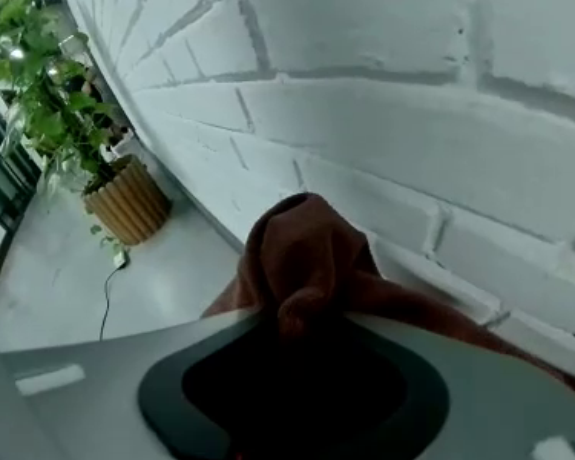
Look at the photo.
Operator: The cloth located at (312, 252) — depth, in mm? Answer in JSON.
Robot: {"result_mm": 106}
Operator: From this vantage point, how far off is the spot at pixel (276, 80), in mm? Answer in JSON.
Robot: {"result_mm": 136}
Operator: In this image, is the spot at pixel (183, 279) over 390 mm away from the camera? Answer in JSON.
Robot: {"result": true}
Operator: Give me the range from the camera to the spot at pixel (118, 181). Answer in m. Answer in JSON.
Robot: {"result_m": 1.01}
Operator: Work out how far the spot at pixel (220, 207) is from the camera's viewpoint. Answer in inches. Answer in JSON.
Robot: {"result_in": 27}
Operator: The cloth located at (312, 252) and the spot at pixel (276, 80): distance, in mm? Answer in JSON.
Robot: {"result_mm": 116}
